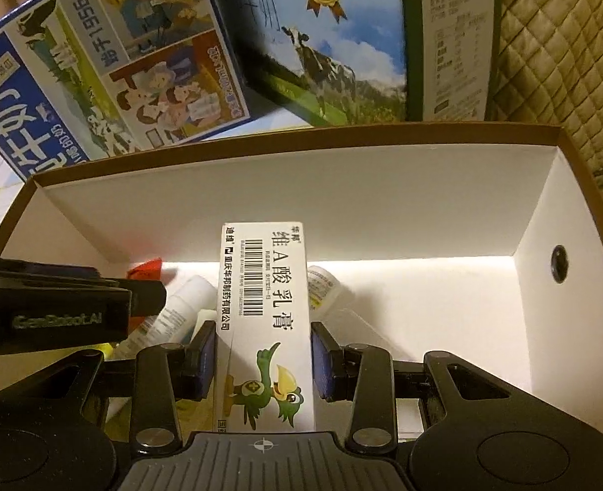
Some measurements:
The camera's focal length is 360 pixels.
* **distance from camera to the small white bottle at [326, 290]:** 23.2 cm.
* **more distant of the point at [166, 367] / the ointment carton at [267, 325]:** The ointment carton at [267, 325].
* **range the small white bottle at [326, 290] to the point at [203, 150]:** 11.3 cm.
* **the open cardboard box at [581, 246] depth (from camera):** 14.4 cm.
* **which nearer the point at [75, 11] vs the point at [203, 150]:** The point at [203, 150].
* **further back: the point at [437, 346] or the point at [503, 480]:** The point at [437, 346].
